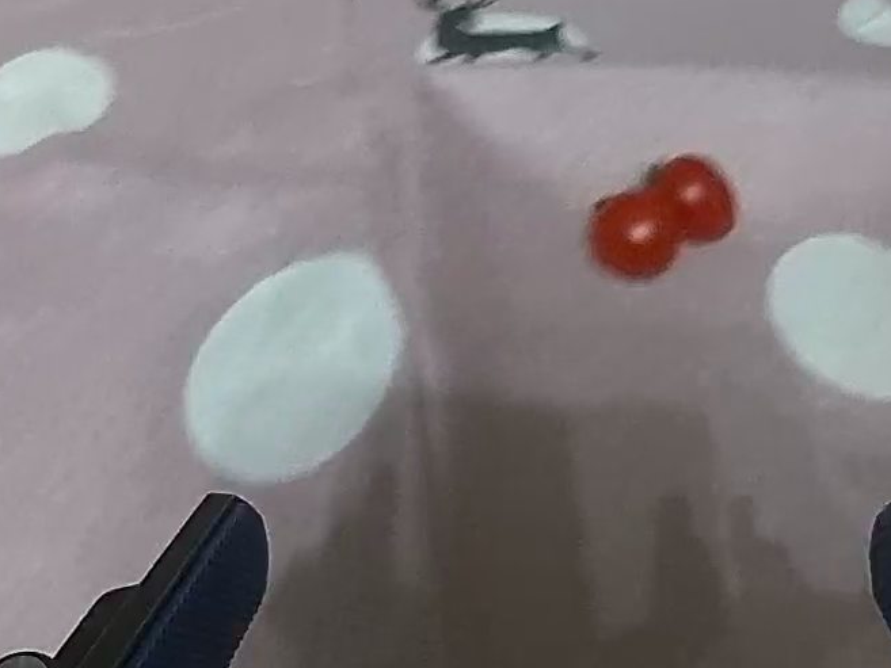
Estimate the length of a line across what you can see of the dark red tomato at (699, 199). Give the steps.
Physical span ≈ 3.2 cm
Edges: (670, 160), (726, 236)
Span in pixels = √((726 - 670)² + (236 - 160)²) = 94 px
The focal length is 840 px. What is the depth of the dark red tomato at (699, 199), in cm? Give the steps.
Distance = focal length · physical span / span in pixels = 840 · 3.2 / 94 = 28.6 cm
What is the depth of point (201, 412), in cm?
20.9
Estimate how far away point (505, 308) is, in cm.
24.9
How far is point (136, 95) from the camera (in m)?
0.305
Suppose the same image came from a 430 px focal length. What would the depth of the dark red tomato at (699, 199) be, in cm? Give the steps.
Distance = focal length · physical span / span in pixels = 430 · 3.2 / 94 = 14.6 cm
